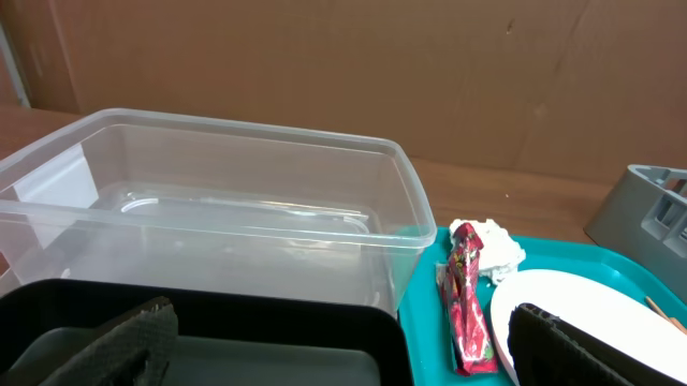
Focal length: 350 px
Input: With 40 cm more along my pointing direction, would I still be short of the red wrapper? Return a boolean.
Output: False
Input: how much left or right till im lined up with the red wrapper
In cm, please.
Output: About 10.3 cm to the right, I think.
